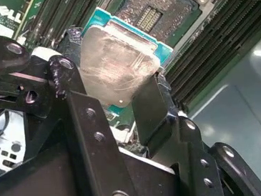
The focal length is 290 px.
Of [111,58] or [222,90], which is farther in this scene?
[222,90]

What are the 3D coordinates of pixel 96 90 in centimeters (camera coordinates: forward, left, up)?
(15.4, 1.9, 0.4)

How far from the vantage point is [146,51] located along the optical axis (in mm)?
143

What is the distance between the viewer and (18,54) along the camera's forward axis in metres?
0.10

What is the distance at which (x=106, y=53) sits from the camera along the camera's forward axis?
14.0cm

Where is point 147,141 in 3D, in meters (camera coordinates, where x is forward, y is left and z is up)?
(0.132, -0.007, -0.020)

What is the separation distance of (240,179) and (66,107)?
6.8cm

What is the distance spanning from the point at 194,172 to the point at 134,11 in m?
0.15

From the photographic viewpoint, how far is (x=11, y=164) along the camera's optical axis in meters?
0.30

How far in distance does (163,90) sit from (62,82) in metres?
0.06

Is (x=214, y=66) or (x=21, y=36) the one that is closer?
(x=21, y=36)

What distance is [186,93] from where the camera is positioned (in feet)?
0.89

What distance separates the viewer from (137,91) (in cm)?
15.7

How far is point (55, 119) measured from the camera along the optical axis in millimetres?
91

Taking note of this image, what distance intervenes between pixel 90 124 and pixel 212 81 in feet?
0.67

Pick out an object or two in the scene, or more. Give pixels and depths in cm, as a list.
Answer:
- socket [156,7]: 21.7 cm
- chip [116,60]: 14.3 cm

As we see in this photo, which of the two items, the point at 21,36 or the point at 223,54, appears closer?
the point at 21,36

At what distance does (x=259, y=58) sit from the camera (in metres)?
0.24
